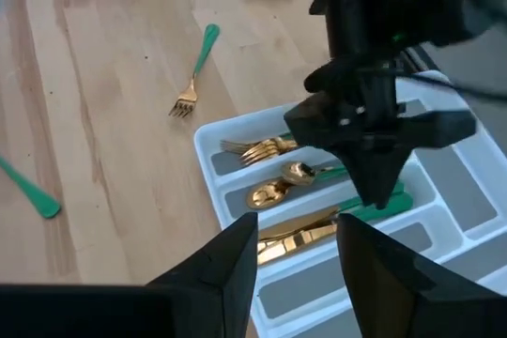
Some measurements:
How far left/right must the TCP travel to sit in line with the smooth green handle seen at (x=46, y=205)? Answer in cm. Left 26.4 centimetres
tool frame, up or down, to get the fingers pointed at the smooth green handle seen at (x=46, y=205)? Down
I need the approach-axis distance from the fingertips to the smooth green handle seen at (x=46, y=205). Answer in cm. 20.8 centimetres
